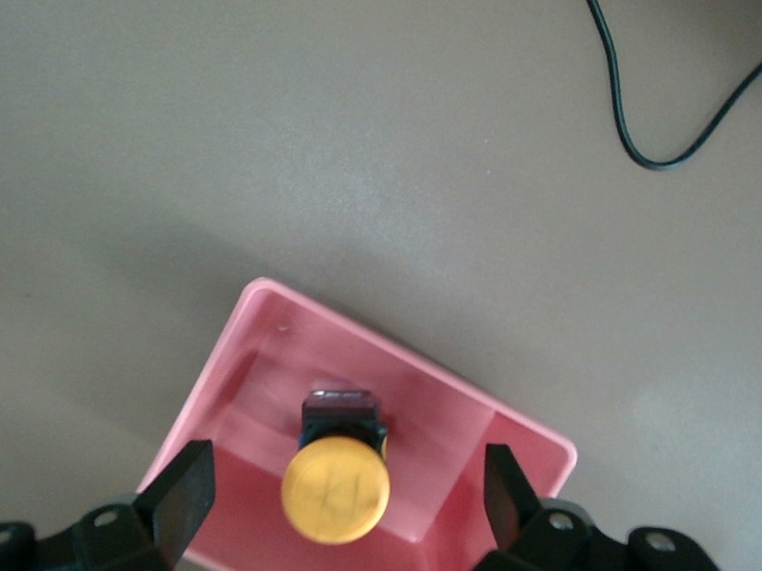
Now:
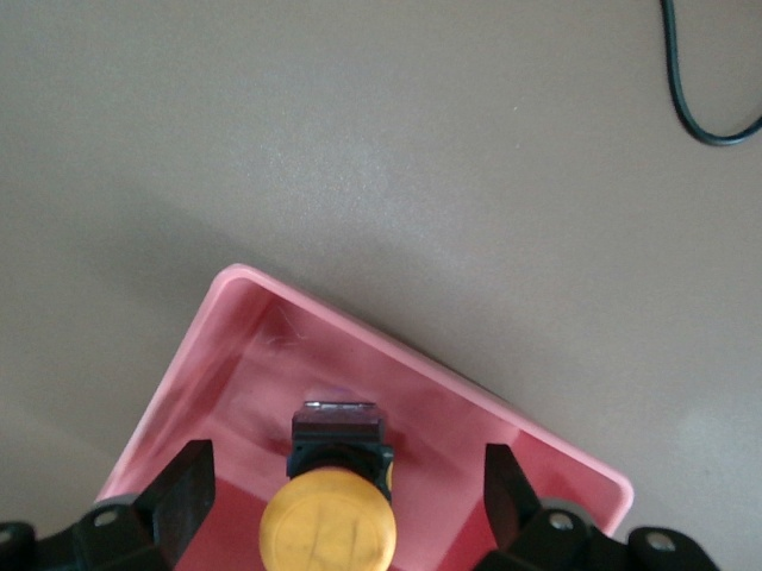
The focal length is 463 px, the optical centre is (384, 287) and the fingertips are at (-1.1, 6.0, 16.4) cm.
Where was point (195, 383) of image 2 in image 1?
[222, 378]
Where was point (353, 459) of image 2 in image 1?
[354, 432]
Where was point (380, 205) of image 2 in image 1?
[373, 223]
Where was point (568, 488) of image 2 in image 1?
[530, 456]
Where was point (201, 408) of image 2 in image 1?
[225, 398]
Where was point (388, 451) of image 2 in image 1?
[383, 428]
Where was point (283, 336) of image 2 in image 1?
[292, 335]
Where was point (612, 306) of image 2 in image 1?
[571, 306]
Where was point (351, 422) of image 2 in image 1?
[351, 407]
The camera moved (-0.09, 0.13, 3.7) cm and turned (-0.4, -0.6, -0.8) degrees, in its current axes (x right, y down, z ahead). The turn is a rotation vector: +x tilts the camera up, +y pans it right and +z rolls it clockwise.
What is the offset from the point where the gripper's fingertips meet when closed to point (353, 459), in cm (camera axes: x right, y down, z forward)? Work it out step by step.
Same point in image 1: (354, 432)
Lens distortion: small
Corrected for the turn = (354, 432) rotated by (0.4, 0.6, 0.8) degrees = (357, 428)
Disparity in y = 428 - 459 = -31 px
Pixels from centre = 428 - 287 = 141 px
Depth = (focal length * move down - pixels from centre * move ahead) / disparity = (463 * 0.13 - 141 * 3.7) / (-31) = (60.19 - 521.7) / (-31) = -461.51 / (-31) = 14.9 cm
Right of the camera = (x - centre x) * depth / focal length = (353 - 384) * 14.9 / 463 = -1.0 cm
Down from the camera = (y - centre y) * depth / focal length = (459 - 287) * 14.9 / 463 = 5.5 cm
From the fingertips = (right, down, depth) - fingertips = (-1.0, 5.5, 14.9) - (-1.1, 6.0, 16.4) = (0.1, -0.5, -1.5) cm
Between the fingers? yes
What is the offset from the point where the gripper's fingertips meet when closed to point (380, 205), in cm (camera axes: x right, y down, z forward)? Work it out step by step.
Same point in image 1: (373, 223)
Lens distortion: small
Corrected for the turn = (373, 223) rotated by (0.4, 0.6, 0.8) degrees = (379, 220)
Disparity in y = 220 - 205 = 15 px
Pixels from centre = 220 - 287 = -67 px
Depth = (focal length * move down - pixels from centre * move ahead) / disparity = (463 * 0.13 - (-67) * 3.7) / 15 = (60.19 - (-247.9)) / 15 = 308.09 / 15 = 20.5 cm
Right of the camera = (x - centre x) * depth / focal length = (380 - 384) * 20.5 / 463 = -0.2 cm
Down from the camera = (y - centre y) * depth / focal length = (205 - 287) * 20.5 / 463 = -3.6 cm
From the fingertips = (right, down, depth) - fingertips = (-0.2, -3.6, 20.5) - (-1.1, 6.0, 16.4) = (0.9, -9.6, 4.1) cm
Between the fingers? no
